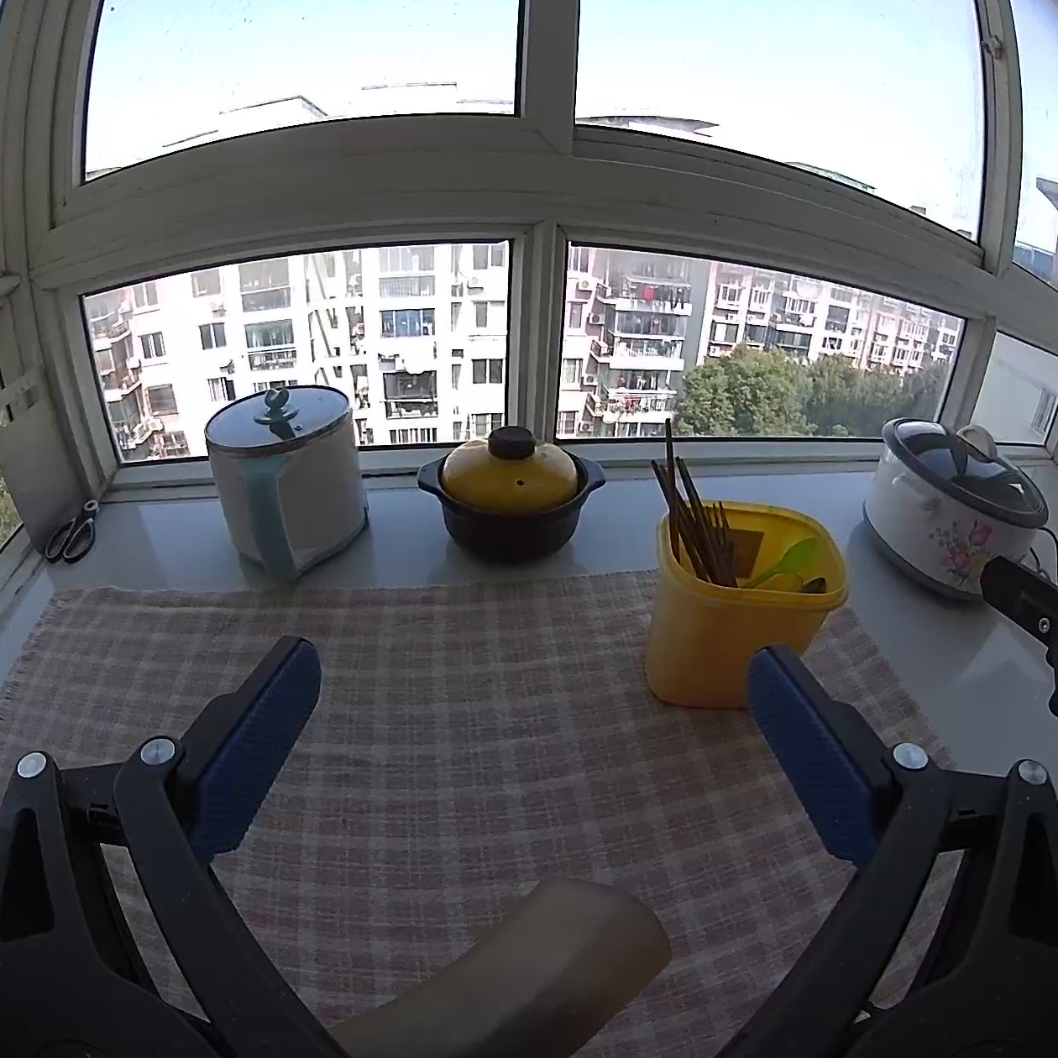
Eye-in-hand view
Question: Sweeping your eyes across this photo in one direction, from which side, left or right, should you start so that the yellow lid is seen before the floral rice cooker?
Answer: left

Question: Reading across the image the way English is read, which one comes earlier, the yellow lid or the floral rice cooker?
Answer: the yellow lid

